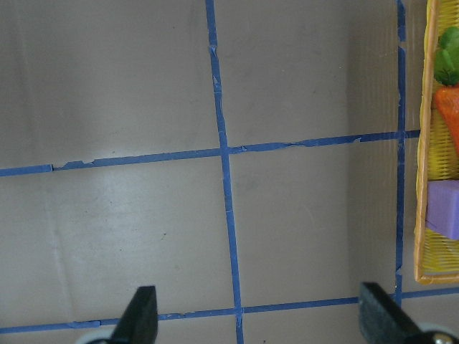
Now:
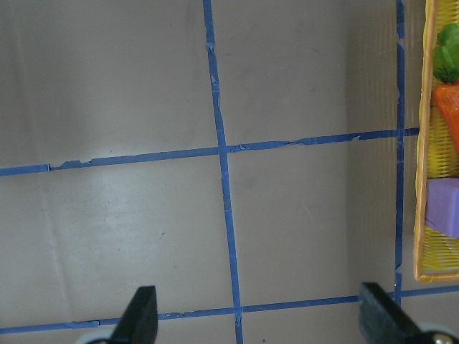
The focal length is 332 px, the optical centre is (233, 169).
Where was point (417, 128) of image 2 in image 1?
[417, 130]
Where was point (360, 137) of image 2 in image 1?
[361, 139]
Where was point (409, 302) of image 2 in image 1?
[409, 303]
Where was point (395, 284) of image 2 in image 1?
[396, 286]
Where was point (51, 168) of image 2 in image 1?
[54, 169]
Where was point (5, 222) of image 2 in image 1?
[7, 222]
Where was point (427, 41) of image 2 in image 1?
[428, 44]
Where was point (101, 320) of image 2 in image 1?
[102, 320]
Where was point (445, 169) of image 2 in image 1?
[445, 171]
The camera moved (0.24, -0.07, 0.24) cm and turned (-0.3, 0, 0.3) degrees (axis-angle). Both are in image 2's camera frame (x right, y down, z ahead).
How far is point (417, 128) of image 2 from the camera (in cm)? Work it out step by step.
In image 1: (417, 130)
Lens distortion: small
With the camera's turn undone = (417, 130) rotated by (0.3, 0, -0.3) degrees = (417, 127)
Shift in y = 127 - 128 = -1 px, too small to triangulate
Estimated depth ≈ 43.4 cm
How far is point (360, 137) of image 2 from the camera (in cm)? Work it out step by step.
In image 1: (361, 139)
Lens distortion: small
With the camera's turn undone = (361, 139) rotated by (0.3, 0, -0.3) degrees = (361, 137)
Shift in x = 361 - 360 = 1 px, too small to triangulate
Estimated depth ≈ 43.5 cm
